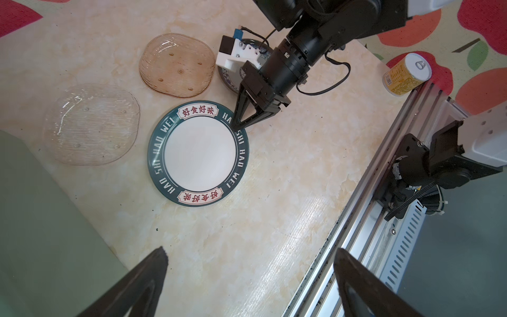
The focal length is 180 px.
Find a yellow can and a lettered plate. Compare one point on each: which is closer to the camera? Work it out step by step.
Yellow can: pixel (411, 71), depth: about 42.2 cm
Lettered plate: pixel (198, 153), depth: about 34.3 cm
Comparison: 34.3 < 42.2
Closer to the camera: lettered plate
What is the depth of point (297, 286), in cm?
31.1
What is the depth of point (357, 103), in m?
0.448
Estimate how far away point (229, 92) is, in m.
0.391
